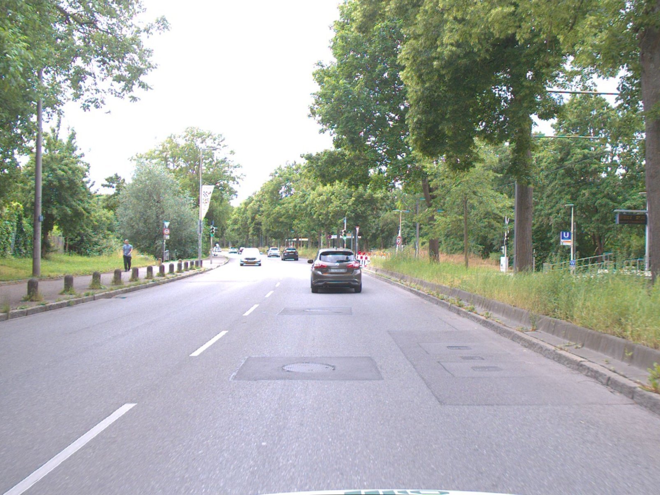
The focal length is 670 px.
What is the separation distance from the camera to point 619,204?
51.9 metres

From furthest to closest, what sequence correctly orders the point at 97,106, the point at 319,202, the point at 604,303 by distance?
the point at 319,202 > the point at 97,106 > the point at 604,303

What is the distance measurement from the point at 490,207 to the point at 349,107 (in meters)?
8.94

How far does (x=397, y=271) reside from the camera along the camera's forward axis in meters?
31.9

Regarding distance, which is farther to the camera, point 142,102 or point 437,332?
point 142,102

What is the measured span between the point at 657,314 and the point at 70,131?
48637 mm

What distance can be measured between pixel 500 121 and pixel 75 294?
45.8ft

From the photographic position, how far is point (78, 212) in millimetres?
41024

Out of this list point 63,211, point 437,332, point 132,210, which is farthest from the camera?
point 132,210

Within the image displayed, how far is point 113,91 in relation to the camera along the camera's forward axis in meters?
32.7

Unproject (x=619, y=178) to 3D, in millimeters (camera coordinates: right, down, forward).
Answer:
(23468, -5347, 52888)

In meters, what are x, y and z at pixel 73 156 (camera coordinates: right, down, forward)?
(-15.76, -5.34, 41.76)

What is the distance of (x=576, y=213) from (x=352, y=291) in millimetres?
36432

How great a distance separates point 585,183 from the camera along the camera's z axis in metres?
55.3

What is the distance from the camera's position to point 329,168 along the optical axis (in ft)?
117

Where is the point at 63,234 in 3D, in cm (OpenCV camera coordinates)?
(-1934, -88, 4938)

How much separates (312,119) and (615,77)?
21796 millimetres

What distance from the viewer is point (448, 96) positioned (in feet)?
59.5

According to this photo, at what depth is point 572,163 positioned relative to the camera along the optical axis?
53561mm

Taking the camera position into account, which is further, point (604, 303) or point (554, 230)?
point (554, 230)

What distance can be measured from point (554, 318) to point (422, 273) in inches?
591

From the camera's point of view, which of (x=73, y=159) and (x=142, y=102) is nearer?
(x=142, y=102)

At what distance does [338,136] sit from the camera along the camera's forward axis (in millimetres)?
30837
